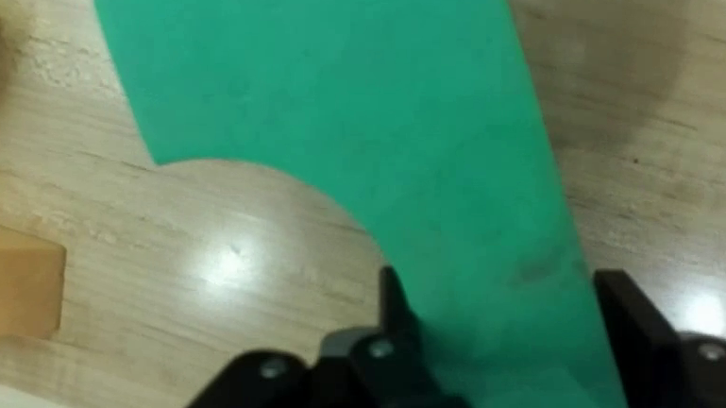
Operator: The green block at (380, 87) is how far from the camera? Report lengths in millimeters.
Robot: 134 mm
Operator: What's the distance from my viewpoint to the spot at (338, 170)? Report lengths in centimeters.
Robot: 13.8 cm
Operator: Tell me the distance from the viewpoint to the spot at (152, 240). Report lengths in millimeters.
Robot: 263 mm
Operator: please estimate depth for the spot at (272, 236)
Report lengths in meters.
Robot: 0.252 m
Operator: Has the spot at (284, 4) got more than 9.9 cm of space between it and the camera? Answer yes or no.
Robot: Yes
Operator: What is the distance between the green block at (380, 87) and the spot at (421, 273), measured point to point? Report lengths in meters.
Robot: 0.037 m
